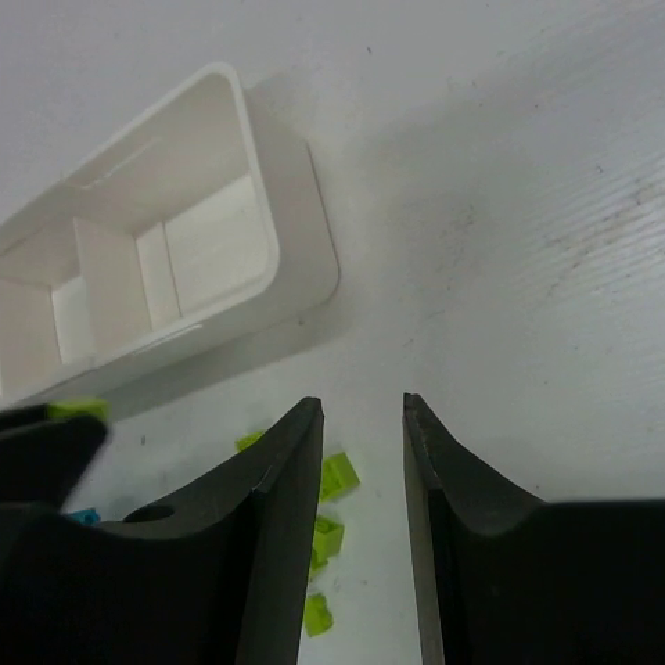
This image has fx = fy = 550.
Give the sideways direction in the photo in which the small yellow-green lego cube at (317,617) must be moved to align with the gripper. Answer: right
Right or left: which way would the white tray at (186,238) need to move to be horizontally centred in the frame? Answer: right
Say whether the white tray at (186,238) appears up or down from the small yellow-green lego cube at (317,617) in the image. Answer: up
